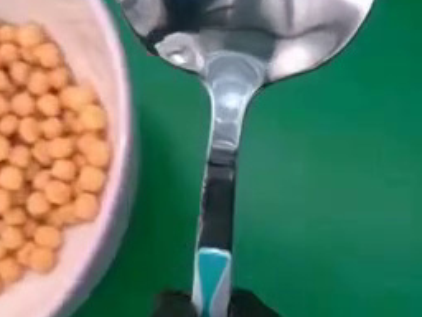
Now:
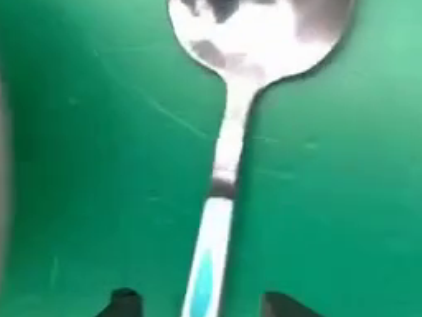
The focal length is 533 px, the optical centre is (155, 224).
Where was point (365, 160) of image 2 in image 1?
[316, 197]
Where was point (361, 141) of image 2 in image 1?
[314, 187]
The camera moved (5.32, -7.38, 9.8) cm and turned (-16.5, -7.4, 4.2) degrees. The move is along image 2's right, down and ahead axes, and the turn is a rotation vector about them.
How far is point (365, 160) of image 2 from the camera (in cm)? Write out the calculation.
Same point in image 1: (316, 197)
Lens distortion: small
With the camera's turn undone = (316, 197) rotated by (16.5, 7.4, -4.2) degrees = (400, 14)
Shift in y = 14 - 160 = -146 px
Pixels from centre = 14 - 224 = -210 px
Depth = (focal length * move down - pixels from centre * move ahead) / shift = (533 * (-7.38) - (-210) * 9.8) / (-146) = (-3933.54 - (-2058)) / (-146) = -1875.54 / (-146) = 12.8 cm
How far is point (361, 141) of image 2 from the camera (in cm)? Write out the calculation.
Same point in image 1: (314, 187)
Lens distortion: small
With the camera's turn undone = (314, 187) rotated by (16.5, 7.4, -4.2) degrees = (398, 2)
Shift in y = 2 - 141 = -139 px
Pixels from centre = 2 - 224 = -222 px
Depth = (focal length * move down - pixels from centre * move ahead) / shift = (533 * (-7.38) - (-222) * 9.8) / (-139) = (-3933.54 - (-2175.6)) / (-139) = -1757.94 / (-139) = 12.6 cm
